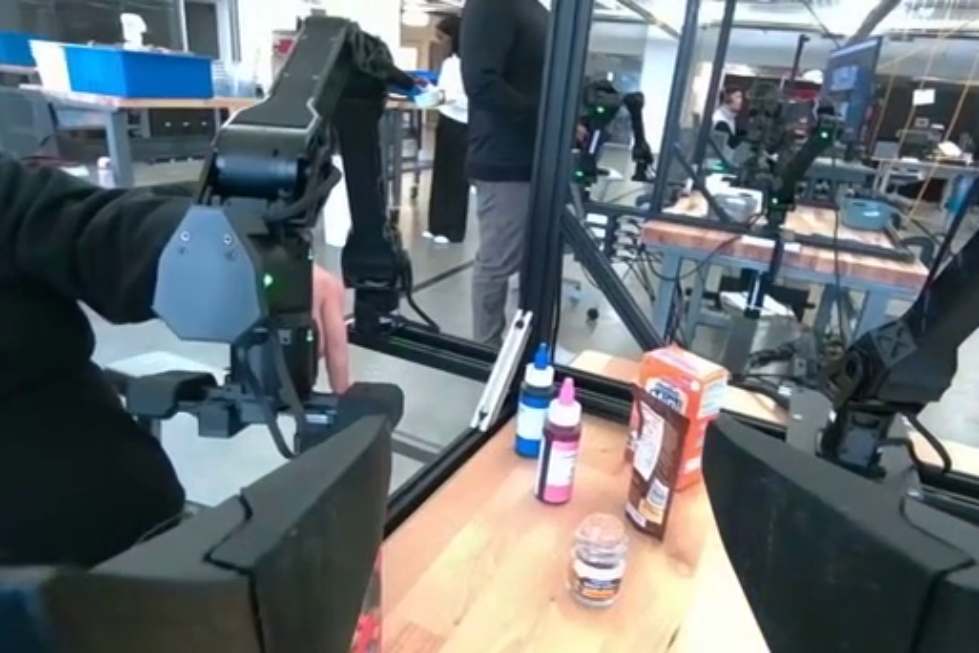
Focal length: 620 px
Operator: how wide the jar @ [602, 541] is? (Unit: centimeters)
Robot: Roughly 3.8 cm
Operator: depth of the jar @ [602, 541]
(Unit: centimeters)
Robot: Roughly 44.5 cm
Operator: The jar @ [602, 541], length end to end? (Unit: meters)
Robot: Roughly 0.068 m
